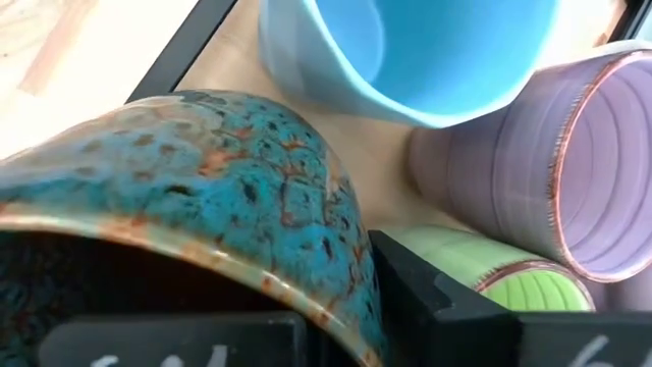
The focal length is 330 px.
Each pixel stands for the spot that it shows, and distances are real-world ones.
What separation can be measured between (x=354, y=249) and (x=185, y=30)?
0.115 m

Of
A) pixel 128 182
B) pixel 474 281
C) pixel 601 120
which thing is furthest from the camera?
pixel 601 120

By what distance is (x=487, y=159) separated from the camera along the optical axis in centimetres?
13.3

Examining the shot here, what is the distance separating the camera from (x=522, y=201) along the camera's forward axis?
4.65 inches

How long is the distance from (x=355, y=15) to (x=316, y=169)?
0.434ft

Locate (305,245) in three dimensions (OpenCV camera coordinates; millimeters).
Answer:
(-3, 12, 64)

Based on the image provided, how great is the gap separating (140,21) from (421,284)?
0.170 meters

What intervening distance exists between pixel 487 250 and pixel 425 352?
8.4cm

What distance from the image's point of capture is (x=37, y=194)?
0.051 m

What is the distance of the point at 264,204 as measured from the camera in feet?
0.214

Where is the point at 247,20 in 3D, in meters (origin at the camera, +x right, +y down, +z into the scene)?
(-0.039, -0.084, 0.168)

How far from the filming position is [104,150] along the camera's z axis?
0.063m

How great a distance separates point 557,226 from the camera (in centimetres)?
11.2

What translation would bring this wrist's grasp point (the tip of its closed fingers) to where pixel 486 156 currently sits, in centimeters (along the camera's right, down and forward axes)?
(5.6, -3.0, 2.5)

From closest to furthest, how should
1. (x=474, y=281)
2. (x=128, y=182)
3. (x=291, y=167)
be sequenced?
(x=128, y=182), (x=291, y=167), (x=474, y=281)

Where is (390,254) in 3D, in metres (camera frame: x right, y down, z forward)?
(0.017, 0.018, 0.085)

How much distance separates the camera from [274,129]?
3.71 inches

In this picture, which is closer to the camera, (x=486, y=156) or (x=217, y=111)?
(x=217, y=111)

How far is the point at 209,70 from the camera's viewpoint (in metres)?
0.164

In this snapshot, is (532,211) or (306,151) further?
(532,211)

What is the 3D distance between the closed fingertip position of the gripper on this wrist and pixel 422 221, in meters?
0.124

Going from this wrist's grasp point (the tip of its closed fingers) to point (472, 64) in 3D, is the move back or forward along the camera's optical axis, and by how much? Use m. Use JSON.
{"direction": "forward", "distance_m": 0.024}

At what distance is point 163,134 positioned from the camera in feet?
0.236

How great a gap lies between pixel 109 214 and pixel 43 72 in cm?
14.8

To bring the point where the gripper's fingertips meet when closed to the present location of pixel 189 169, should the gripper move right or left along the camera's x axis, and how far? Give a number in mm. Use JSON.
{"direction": "left", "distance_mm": 36}

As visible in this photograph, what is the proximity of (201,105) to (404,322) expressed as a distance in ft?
0.247

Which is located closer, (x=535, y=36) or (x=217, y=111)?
(x=217, y=111)
